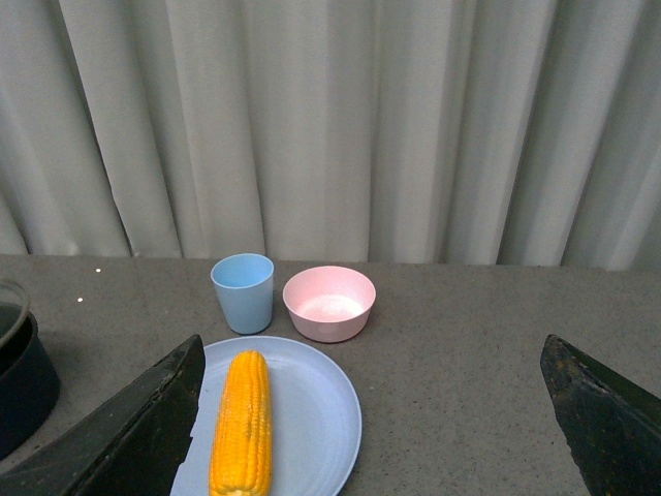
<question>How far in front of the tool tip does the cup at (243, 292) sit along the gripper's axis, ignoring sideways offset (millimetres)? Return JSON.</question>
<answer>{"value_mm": 319}</answer>
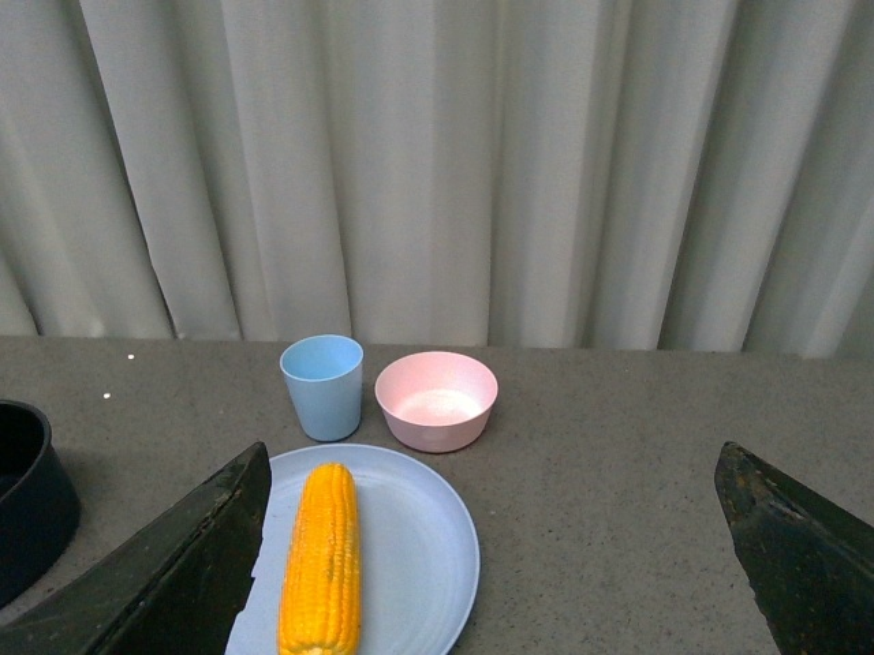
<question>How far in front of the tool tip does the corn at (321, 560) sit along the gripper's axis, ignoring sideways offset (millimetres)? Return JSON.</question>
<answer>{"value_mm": 155}</answer>
